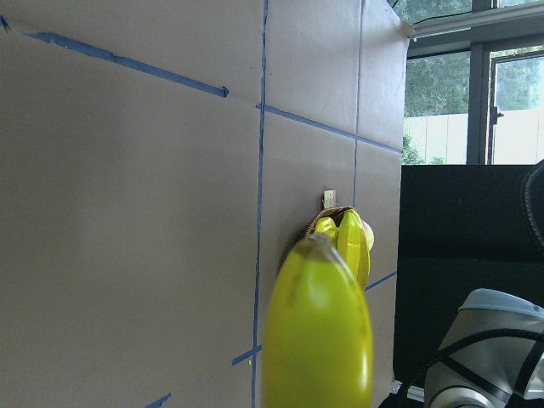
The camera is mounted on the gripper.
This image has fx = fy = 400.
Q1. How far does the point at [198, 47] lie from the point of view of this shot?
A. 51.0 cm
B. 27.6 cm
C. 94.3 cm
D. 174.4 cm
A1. A

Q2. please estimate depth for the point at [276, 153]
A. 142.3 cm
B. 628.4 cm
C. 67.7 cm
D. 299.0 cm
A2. C

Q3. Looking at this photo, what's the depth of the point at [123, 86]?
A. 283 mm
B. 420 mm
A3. B

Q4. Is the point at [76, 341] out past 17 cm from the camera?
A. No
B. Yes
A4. B

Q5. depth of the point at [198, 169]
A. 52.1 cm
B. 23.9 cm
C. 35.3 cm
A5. A

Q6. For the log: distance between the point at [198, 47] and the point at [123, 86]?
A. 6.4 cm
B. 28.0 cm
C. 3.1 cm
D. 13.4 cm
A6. D

